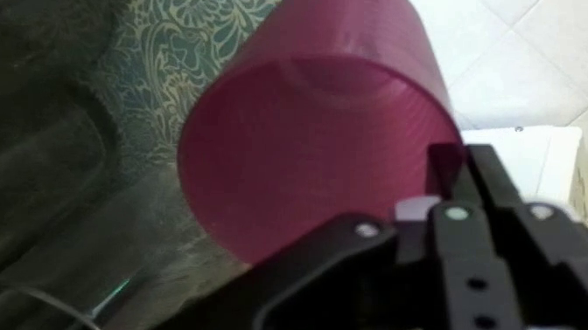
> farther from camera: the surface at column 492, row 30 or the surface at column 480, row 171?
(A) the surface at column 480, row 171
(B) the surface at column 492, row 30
B
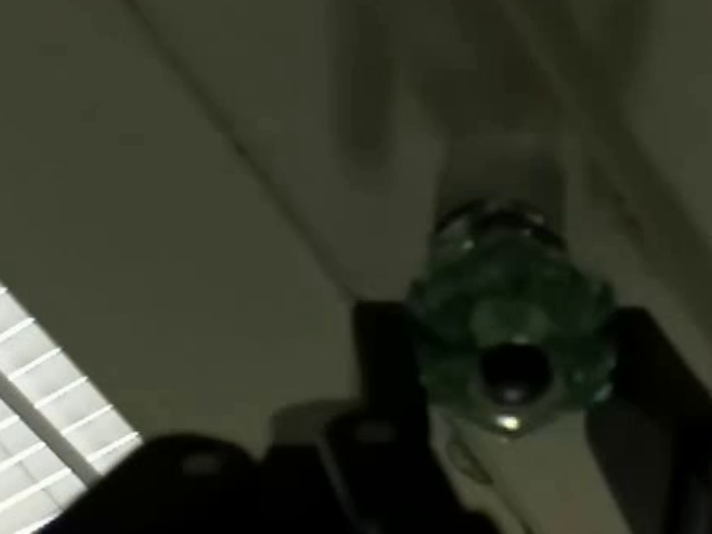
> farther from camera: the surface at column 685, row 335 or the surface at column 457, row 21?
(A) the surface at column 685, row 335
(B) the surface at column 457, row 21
A
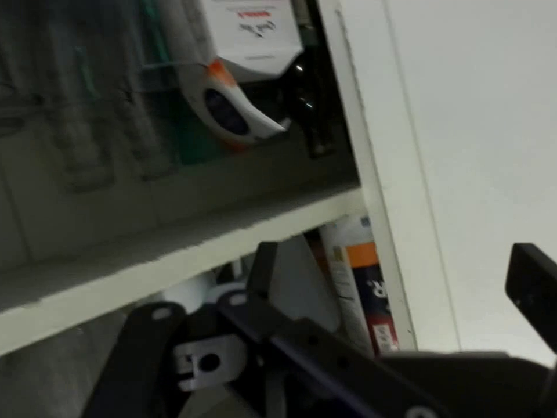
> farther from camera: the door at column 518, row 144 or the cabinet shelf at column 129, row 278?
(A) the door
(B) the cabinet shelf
A
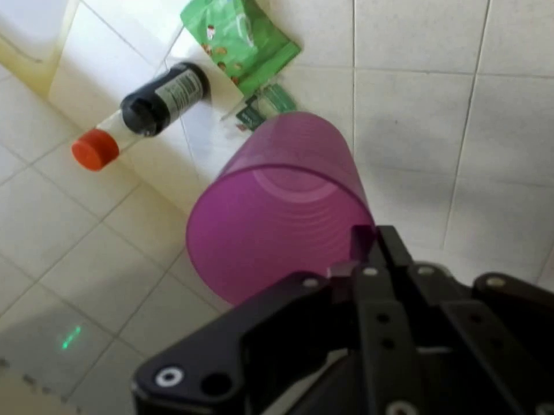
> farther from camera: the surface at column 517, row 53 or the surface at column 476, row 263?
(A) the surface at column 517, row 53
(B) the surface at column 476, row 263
B
